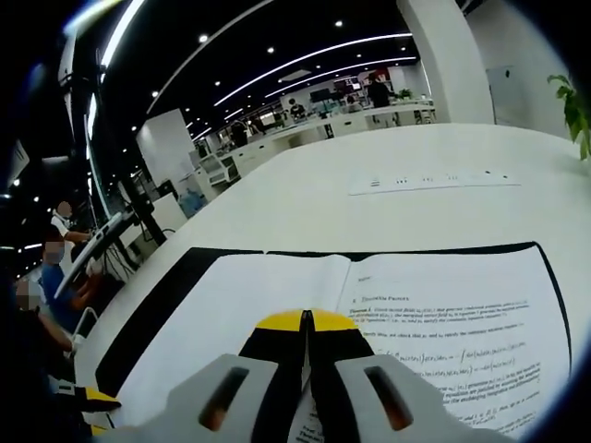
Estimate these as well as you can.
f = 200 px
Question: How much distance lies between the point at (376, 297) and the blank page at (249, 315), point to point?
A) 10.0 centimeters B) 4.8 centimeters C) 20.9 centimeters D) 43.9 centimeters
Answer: A

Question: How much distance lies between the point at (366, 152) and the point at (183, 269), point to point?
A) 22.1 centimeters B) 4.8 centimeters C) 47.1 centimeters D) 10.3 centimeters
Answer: C

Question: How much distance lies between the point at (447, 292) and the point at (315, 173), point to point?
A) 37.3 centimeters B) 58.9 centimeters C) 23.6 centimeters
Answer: A

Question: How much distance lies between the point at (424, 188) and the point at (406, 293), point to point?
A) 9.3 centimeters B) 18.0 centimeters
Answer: B

